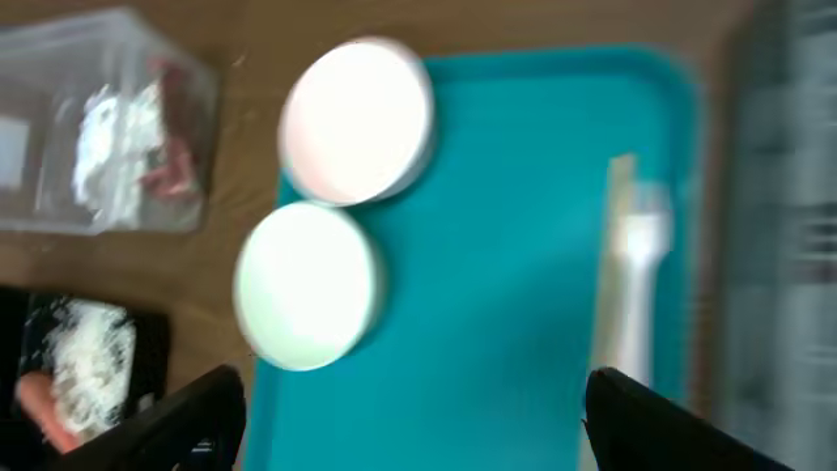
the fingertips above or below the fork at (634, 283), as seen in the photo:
below
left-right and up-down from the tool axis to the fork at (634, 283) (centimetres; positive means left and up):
-13.2, -6.2
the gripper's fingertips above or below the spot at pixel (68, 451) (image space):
above
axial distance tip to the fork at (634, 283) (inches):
5.9
